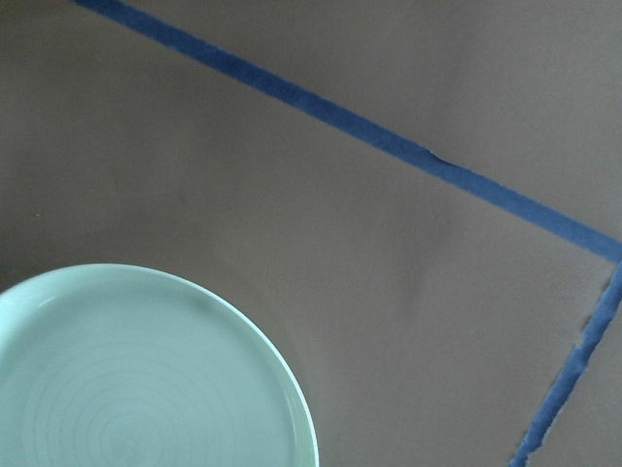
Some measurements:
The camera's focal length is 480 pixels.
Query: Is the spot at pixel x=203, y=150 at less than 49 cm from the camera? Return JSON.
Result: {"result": true}
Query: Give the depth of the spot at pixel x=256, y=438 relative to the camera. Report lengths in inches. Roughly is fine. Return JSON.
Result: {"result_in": 9}
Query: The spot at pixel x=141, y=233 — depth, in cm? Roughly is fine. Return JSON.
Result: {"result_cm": 24}
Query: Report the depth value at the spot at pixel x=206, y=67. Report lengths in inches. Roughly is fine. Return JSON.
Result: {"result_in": 9}
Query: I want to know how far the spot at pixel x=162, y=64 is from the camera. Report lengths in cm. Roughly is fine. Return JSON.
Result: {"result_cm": 24}
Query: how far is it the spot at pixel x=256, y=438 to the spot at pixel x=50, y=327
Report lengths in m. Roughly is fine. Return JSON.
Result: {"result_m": 0.12}
